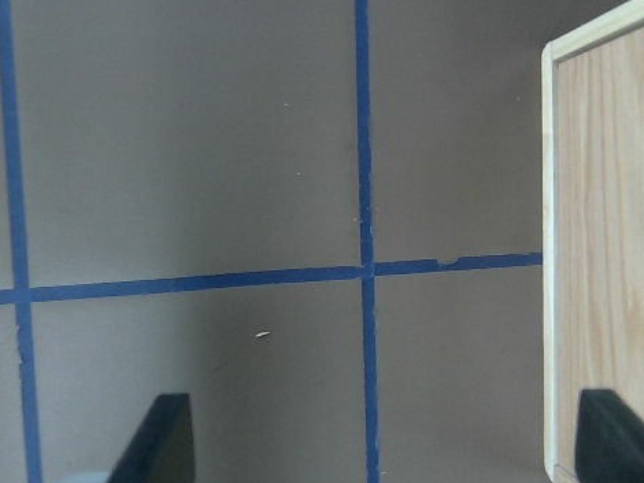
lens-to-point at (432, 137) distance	0.474 m
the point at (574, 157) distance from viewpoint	0.444 m
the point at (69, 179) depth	0.441 m
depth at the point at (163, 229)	0.451 m
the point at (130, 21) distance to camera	0.440 m
